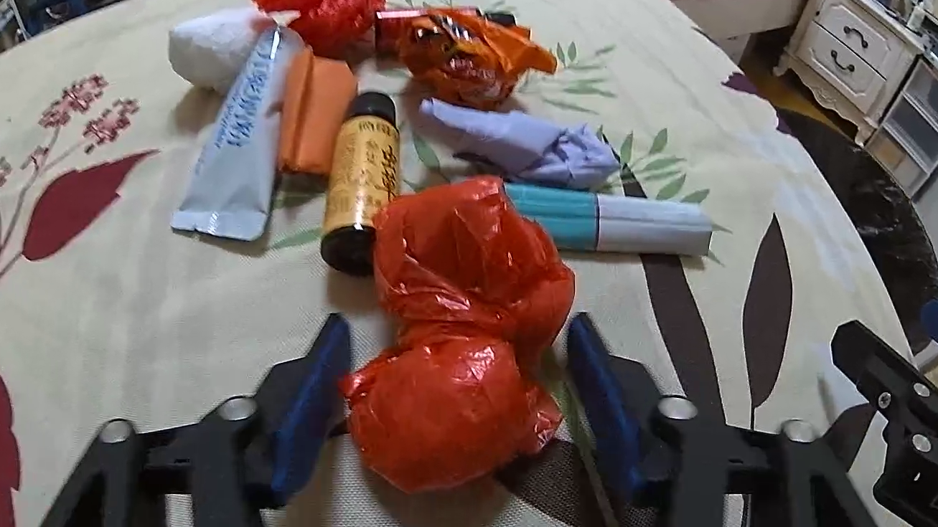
Q: From the camera's view, can you rule out the brown bottle at [362, 181] being to the right of the white wad?
A: no
Q: If this photo were printed on thin paper and held up to a light, would the orange snack wrapper look to the right or left of the white wad when seen from the back?
A: left
Q: Starting from the middle of the photo, should the arm slide right or left to touch the silver tube?
A: left
Q: If this photo were placed immediately to the left of another photo, would the silver tube be closer to the join than to this photo's outer edge?
A: no
Q: If the orange snack wrapper were in the middle of the frame, which direction, right or left, would the camera turn to put the orange packet at [312, 116] there instead?
A: left
